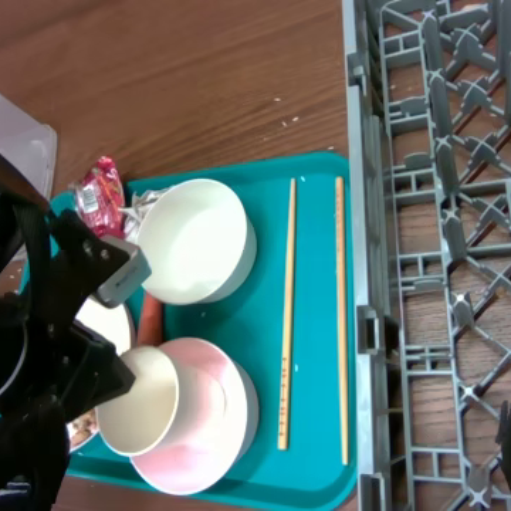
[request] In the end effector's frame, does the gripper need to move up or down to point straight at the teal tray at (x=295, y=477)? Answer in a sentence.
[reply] In the gripper's frame, pointing straight at the teal tray at (x=295, y=477) requires the gripper to move down.
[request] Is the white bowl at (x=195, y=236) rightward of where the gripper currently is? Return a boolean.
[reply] False
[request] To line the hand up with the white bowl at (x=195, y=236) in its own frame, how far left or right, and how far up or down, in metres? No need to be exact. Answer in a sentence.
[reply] The alignment correction needed for the white bowl at (x=195, y=236) in the end effector's frame is 0.09 m left and 0.09 m down.
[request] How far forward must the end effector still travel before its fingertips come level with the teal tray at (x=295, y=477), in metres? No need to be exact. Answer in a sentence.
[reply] Moving straight along its axis, the tool tip reaches the level of the teal tray at (x=295, y=477) after 0.19 m.
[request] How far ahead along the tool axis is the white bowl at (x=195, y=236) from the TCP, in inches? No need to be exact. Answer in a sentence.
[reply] Counting only the direction the gripper points, the white bowl at (x=195, y=236) is ahead of the jaw tips by 13 in.
